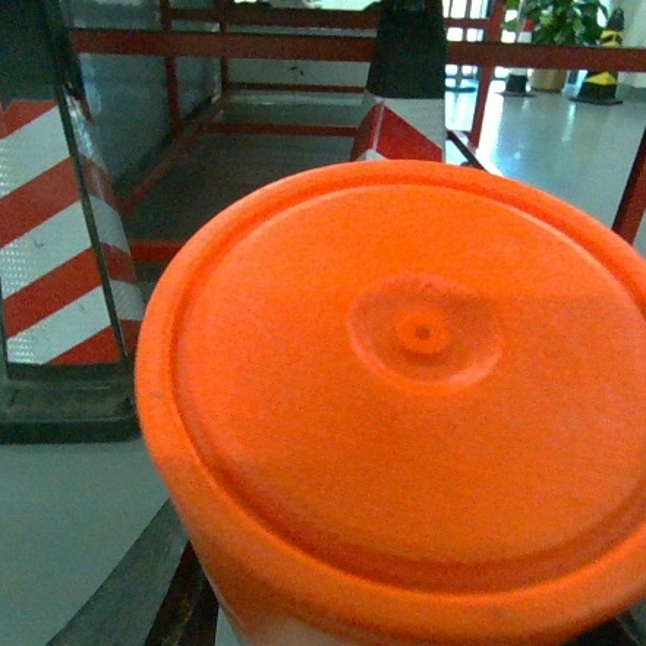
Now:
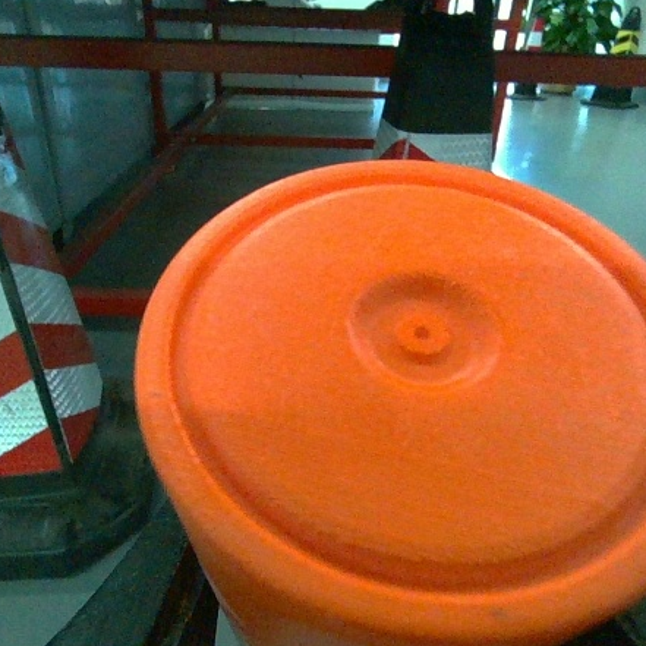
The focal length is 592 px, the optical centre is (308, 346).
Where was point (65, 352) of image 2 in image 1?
[121, 269]
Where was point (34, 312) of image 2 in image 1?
[102, 234]
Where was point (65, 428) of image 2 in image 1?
[122, 327]
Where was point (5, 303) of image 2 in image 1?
[83, 225]
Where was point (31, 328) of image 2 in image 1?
[101, 245]
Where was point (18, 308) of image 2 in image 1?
[93, 229]
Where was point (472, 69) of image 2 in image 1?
[432, 51]
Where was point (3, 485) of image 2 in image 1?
[74, 372]
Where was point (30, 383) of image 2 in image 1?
[99, 288]
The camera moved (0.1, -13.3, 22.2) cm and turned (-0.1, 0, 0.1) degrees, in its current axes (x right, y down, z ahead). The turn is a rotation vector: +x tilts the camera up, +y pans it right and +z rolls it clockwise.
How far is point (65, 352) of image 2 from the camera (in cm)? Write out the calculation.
In image 1: (121, 269)
Lens distortion: small
With the camera's turn undone = (121, 269) rotated by (0.1, 0, -0.1) degrees = (121, 268)
Disparity in y = 268 - 352 = -84 px
Pixels from centre = 268 - 346 = -78 px
Depth = (focal length * move down - pixels from centre * move ahead) / disparity = (592 * (-13.3) - (-78) * 22.2) / (-84) = (-7873.6 - (-1731.6)) / (-84) = -6142 / (-84) = 73.1 cm
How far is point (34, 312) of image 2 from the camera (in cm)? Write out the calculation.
In image 1: (102, 234)
Lens distortion: small
With the camera's turn undone = (102, 234) rotated by (0.1, 0, -0.1) degrees = (102, 233)
Disparity in y = 233 - 312 = -79 px
Pixels from centre = 233 - 346 = -113 px
Depth = (focal length * move down - pixels from centre * move ahead) / disparity = (592 * (-13.3) - (-113) * 22.2) / (-79) = (-7873.6 - (-2508.6)) / (-79) = -5365 / (-79) = 67.9 cm
